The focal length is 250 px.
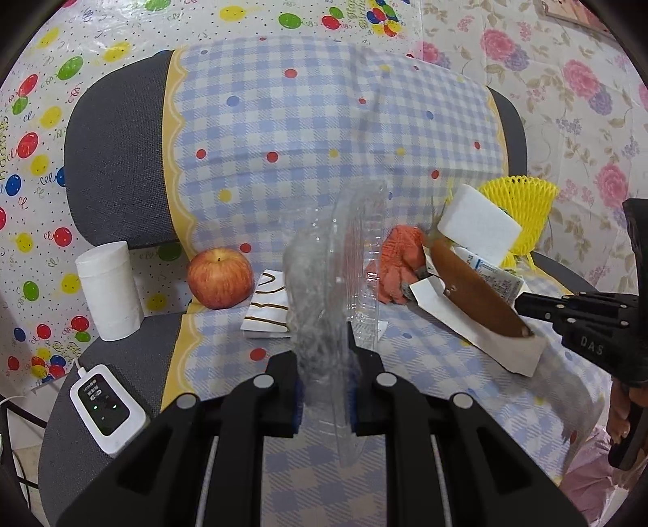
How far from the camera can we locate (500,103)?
0.333 meters

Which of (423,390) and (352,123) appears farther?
(352,123)

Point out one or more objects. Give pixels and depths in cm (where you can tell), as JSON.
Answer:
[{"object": "orange cloth", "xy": [399, 264], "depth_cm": 32.7}, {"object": "white roll", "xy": [108, 290], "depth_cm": 19.9}, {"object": "clear plastic container", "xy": [336, 284]}, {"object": "checked cloth", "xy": [284, 130], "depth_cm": 24.8}, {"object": "grey chair", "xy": [114, 162]}, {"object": "white sponge block", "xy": [478, 225], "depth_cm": 25.8}]

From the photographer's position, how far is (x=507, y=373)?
16.5cm

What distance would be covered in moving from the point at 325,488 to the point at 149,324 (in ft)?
0.874

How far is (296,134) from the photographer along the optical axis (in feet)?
0.826

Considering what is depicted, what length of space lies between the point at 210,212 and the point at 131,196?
10.8 centimetres

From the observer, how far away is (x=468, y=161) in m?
0.344

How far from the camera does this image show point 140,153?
0.687 feet

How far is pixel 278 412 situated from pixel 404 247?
308mm

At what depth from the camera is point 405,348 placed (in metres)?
0.205

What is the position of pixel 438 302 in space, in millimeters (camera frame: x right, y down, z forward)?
(126, 32, 252)

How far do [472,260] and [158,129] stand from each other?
0.408 m

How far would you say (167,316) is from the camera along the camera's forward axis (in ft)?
0.880

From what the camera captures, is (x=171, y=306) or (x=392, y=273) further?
(x=171, y=306)

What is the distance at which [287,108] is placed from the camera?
0.240 meters

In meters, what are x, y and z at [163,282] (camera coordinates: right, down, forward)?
(-0.312, 0.017, 0.418)

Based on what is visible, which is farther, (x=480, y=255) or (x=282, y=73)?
(x=480, y=255)
